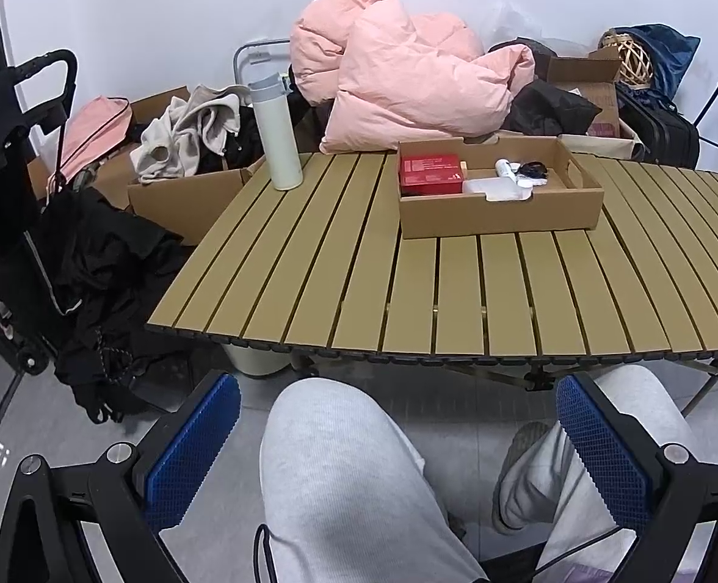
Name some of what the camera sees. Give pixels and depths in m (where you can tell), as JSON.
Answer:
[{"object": "shallow cardboard box", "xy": [522, 218], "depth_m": 0.494}, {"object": "red box", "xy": [430, 174], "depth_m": 0.594}, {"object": "black stroller", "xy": [27, 218]}, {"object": "white flask", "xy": [276, 133], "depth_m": 0.623}, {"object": "slatted wooden table", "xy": [461, 298], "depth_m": 0.445}, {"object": "flat white case", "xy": [494, 189]}]

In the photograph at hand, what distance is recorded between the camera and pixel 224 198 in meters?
0.83

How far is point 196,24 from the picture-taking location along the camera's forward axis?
1040 mm

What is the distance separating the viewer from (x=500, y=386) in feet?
2.84

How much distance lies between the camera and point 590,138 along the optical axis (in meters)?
0.68

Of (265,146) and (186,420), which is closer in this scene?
(186,420)

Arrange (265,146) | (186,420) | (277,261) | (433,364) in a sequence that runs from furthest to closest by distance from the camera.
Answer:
1. (265,146)
2. (277,261)
3. (433,364)
4. (186,420)

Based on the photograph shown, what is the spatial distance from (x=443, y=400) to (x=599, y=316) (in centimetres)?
54.5

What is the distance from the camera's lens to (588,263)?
449 mm

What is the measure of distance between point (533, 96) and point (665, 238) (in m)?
0.43

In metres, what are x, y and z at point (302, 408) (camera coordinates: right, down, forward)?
(-0.047, 0.096, 0.297)

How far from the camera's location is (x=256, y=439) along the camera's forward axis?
862mm

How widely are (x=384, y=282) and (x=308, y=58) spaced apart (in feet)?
2.19

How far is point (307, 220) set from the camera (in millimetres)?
613

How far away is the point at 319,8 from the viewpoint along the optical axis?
0.75 meters

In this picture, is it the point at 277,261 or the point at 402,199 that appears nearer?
the point at 402,199

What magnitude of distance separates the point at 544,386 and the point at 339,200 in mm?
464

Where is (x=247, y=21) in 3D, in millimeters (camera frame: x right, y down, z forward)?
(-420, -929, 1029)
